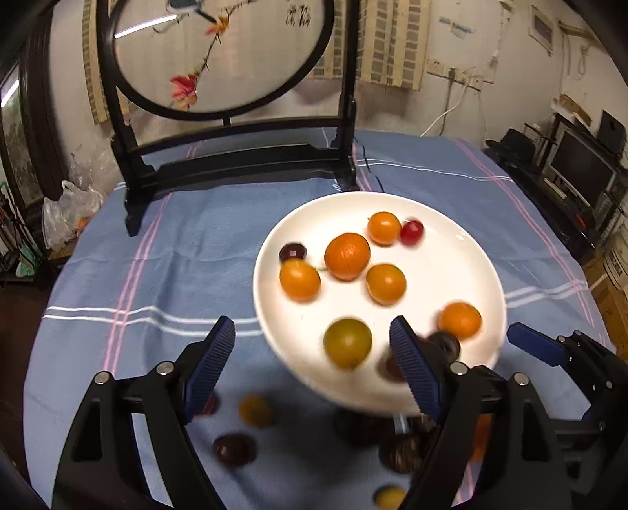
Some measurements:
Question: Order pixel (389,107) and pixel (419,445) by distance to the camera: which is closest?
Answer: pixel (419,445)

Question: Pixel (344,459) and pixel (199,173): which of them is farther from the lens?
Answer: pixel (199,173)

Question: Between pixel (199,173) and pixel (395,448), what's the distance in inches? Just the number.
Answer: 16.0

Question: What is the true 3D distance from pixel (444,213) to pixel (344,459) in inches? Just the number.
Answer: 13.6

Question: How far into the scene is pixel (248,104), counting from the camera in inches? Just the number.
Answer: 10.5

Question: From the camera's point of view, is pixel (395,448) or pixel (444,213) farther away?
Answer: pixel (444,213)

